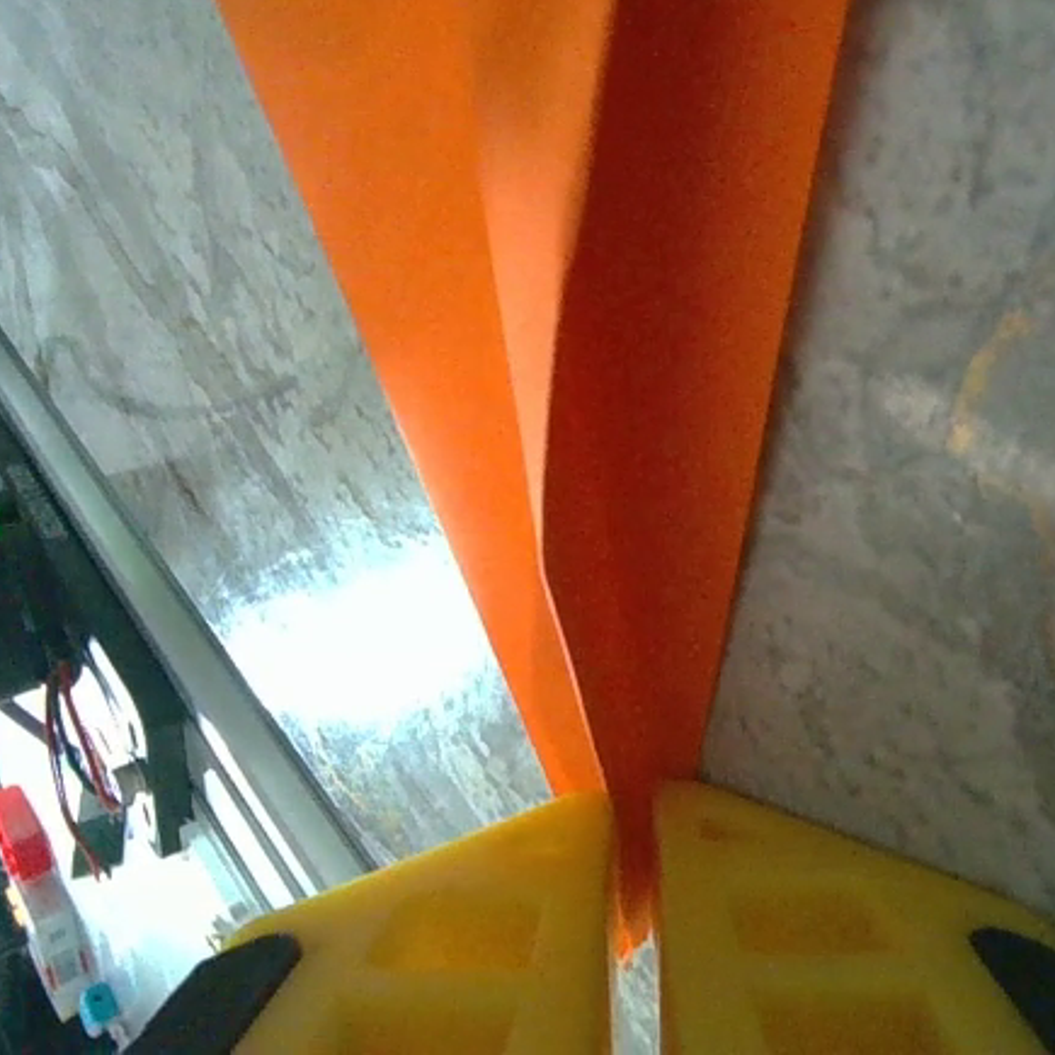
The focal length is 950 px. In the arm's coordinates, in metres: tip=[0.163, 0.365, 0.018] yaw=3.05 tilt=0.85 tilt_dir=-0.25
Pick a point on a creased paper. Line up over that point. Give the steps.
Creased paper: pixel (648, 328)
Where the gripper would land: (667, 814)
Error right in the picture ~ 0.004 m
Error up in the picture ~ 0.051 m
Picture right, in the arm's axes = (cos(yaw), sin(yaw)) = (cos(3.05), sin(3.05)) = (-0.996, 0.091)
Picture up, in the arm's axes = (-sin(yaw), cos(yaw)) = (-0.091, -0.996)
Move = error right * picture right + error up * picture up = 0.004 * (-0.996, 0.091) + 0.051 * (-0.091, -0.996) = (-0.009, -0.050) m
New position = tip + move = (0.163, 0.365) + (-0.009, -0.050) = (0.154, 0.315) m
Length of the move = sqrt((-0.009)**2 + (-0.050)**2) = 0.051 m
Lined up to begin with (within 0.02 m)? 0.051 >= 0.02, so no
